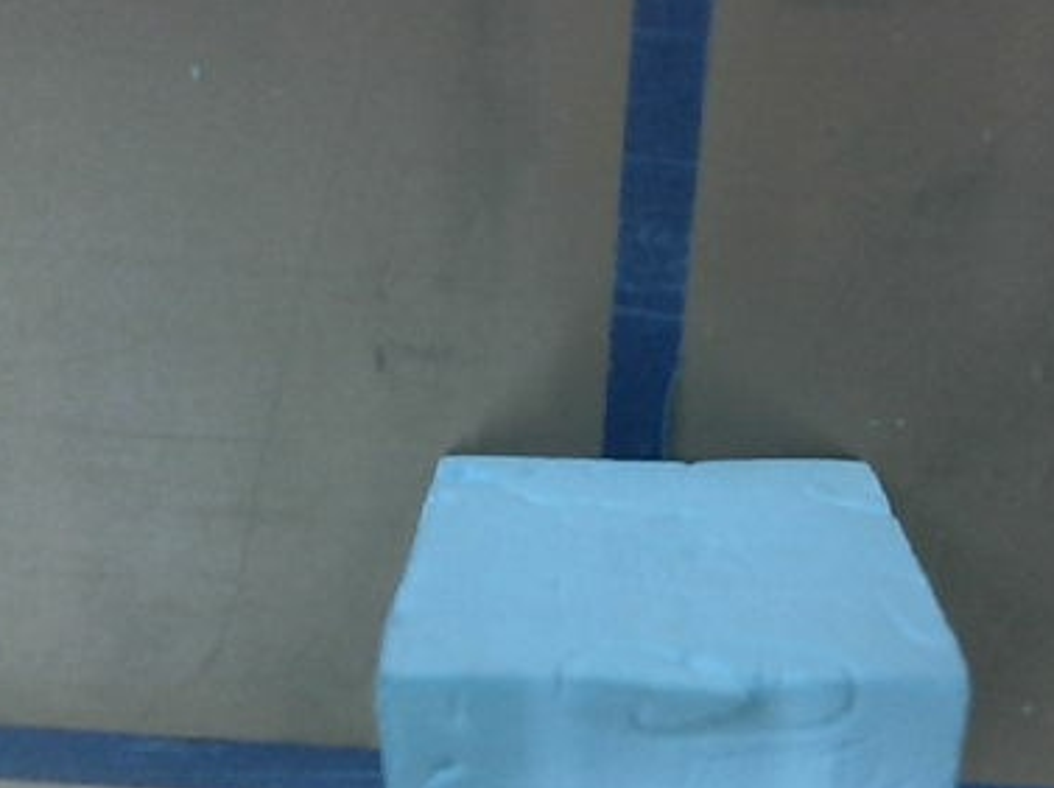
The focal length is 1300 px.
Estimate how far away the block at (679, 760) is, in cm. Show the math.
Physical size ≈ 5.8 cm
Opposite edges: (384, 760), (960, 760)
Apparent size = 960 - 384 = 576 px
Distance from the camera = focal length · physical size / apparent size = 1300 · 5.8 / 576 = 13.1 cm
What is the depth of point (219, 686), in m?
0.20
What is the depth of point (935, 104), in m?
0.17
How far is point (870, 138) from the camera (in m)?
0.17
